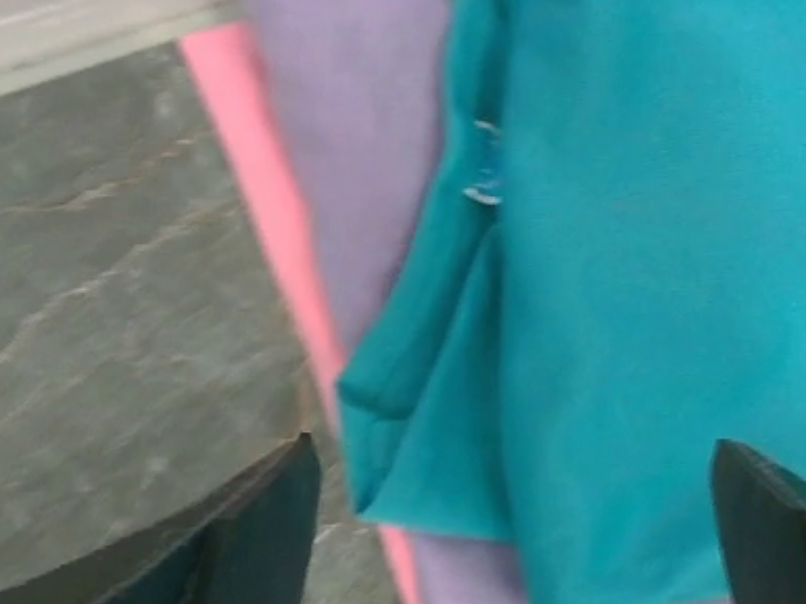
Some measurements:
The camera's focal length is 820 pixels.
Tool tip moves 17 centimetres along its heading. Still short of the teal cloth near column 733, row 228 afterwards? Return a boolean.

False

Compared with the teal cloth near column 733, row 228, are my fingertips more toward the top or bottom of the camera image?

Bottom.

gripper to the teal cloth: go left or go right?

Right.

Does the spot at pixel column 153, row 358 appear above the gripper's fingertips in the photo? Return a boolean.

True.

